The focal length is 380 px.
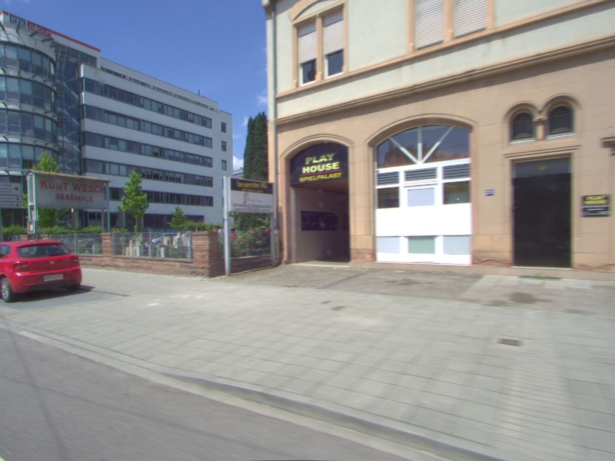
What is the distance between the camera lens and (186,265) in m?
11.5

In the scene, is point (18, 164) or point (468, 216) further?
point (18, 164)

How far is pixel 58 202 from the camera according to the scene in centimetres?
2012

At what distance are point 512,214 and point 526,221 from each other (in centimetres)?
32

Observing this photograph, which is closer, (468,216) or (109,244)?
(468,216)

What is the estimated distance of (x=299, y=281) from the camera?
9.95 m

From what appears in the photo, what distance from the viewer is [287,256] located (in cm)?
1325

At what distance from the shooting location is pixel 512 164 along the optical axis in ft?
31.0

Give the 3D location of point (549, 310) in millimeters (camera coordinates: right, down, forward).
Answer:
(3896, 1253, 6256)

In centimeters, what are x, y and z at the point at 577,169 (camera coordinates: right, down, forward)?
(588, -128, 857)

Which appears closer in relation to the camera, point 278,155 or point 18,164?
point 278,155

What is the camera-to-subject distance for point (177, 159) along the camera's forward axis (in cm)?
5564

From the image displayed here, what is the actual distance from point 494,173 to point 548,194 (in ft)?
4.04

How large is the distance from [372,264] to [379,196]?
2.11 metres

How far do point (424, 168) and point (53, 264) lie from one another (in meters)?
10.2

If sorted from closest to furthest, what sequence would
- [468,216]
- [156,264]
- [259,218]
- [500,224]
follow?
1. [500,224]
2. [468,216]
3. [156,264]
4. [259,218]

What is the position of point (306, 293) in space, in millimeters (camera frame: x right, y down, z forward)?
(-31, 1334, 8305)

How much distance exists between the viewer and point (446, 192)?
1070cm

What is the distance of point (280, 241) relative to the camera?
1339cm

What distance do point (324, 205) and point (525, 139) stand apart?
7444mm

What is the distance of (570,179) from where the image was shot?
8.90 meters

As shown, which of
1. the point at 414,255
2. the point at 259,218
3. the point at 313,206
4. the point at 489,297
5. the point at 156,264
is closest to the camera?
the point at 489,297

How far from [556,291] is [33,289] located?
11619mm
